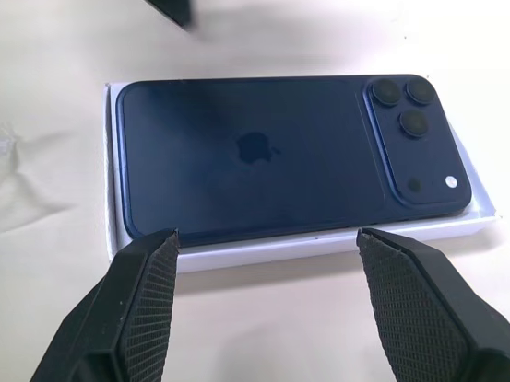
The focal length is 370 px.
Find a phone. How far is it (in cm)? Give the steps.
Position in the image: (260, 156)
Endpoints: (119, 166), (457, 150)
Size in the image = sqrt((457 - 119)^2 + (166 - 150)^2) = 338 px
Actual size: about 15.2 cm
Distance from the camera = focal length * actual size / size in the image = 370 * 15.2 / 338 = 16.6 cm
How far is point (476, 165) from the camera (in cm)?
19.4
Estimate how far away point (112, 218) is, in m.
0.140
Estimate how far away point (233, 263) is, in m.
0.149
